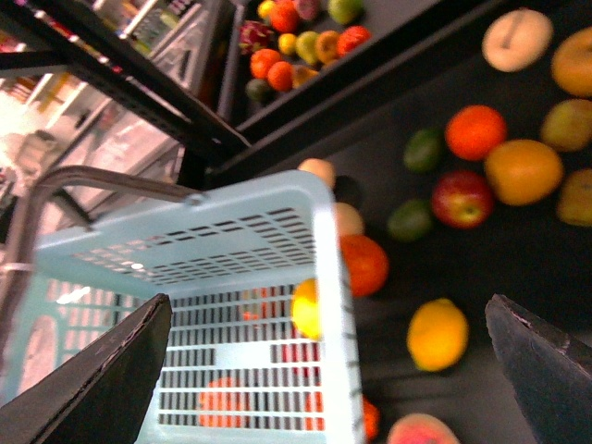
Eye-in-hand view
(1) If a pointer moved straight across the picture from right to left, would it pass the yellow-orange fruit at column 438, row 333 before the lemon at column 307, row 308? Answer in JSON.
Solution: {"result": "yes"}
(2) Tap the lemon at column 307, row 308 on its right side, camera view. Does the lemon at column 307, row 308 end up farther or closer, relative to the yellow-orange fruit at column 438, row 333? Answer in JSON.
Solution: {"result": "farther"}
